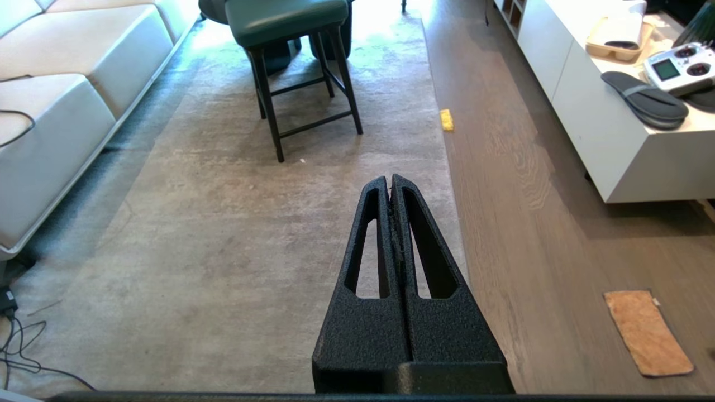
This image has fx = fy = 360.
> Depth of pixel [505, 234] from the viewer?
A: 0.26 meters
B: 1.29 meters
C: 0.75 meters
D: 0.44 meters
B: 1.29 meters
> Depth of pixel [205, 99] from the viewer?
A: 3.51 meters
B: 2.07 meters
B: 2.07 meters
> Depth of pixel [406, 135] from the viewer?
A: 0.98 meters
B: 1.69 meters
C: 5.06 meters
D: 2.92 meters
B: 1.69 meters
